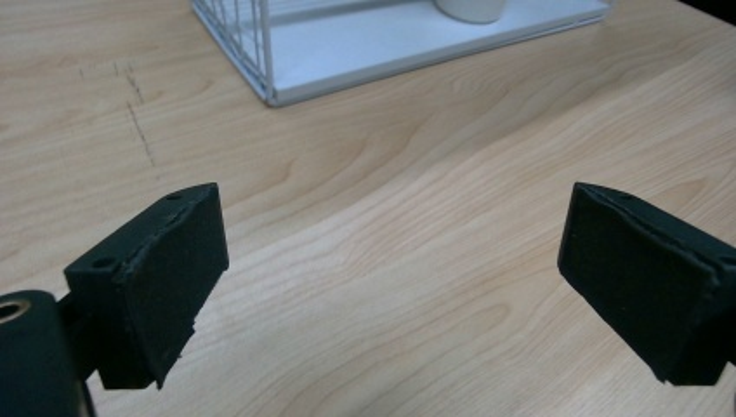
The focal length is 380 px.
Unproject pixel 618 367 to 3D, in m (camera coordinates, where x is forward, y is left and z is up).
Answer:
(0.171, -0.115, -0.073)

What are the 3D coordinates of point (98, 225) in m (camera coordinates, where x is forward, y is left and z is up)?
(0.186, 0.134, -0.008)

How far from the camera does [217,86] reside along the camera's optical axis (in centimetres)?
26.3

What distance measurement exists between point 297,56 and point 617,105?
26.3 centimetres

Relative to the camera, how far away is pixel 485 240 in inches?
8.19

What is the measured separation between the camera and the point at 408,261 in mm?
194

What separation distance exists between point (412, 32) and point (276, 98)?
138 millimetres

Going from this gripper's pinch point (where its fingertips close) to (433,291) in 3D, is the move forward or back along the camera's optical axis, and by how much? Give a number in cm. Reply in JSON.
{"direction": "forward", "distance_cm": 7.3}

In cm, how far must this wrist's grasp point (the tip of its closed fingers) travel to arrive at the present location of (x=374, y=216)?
9.8

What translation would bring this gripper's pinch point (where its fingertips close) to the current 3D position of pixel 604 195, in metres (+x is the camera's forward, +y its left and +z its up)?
(-0.029, -0.042, 0.005)

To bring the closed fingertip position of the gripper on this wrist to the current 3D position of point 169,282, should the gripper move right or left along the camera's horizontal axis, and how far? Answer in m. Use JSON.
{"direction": "left", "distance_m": 0.047}

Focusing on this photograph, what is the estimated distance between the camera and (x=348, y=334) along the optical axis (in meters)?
0.167

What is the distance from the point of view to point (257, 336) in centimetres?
16.2

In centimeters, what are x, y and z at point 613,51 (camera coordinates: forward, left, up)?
(37.9, -24.9, 16.0)

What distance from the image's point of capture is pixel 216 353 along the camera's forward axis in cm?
15.6

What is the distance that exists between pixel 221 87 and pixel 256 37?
0.042 m

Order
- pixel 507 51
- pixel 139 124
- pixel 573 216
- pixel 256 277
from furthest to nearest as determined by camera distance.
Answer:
1. pixel 507 51
2. pixel 139 124
3. pixel 256 277
4. pixel 573 216

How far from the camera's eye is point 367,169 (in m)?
0.231

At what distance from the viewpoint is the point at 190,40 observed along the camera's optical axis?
29.4 centimetres

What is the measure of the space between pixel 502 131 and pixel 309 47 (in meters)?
0.153

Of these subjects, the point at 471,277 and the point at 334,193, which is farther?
the point at 334,193

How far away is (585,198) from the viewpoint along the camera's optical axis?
3.35 inches

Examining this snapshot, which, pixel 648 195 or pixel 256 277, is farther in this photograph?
pixel 648 195

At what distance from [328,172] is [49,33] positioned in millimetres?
244

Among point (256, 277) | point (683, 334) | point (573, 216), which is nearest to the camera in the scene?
point (683, 334)

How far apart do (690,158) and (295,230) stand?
293 millimetres
